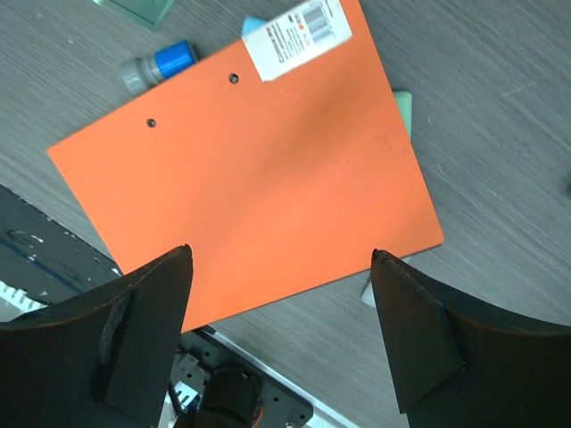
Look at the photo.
Report fingertip-to-orange folder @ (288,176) range. Roughly is fine. Around 174mm, I'd say.
